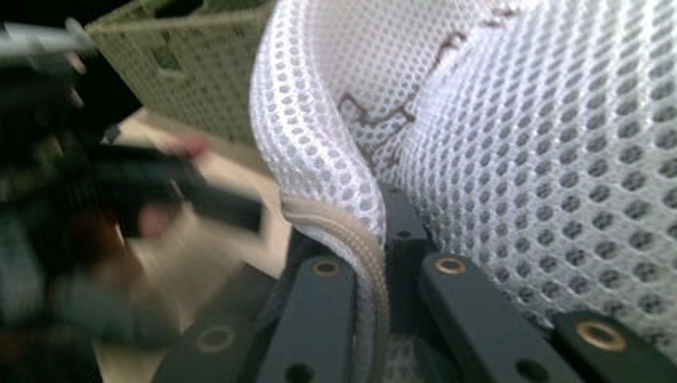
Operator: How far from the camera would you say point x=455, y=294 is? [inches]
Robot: 2.4 in
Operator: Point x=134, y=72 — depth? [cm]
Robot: 40.3 cm
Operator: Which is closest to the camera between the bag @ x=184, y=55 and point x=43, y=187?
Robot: point x=43, y=187
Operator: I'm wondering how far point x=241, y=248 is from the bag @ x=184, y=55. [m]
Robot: 0.169 m
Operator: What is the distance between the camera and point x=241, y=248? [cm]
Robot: 24.9 cm
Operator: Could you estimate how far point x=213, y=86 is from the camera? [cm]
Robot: 28.9 cm
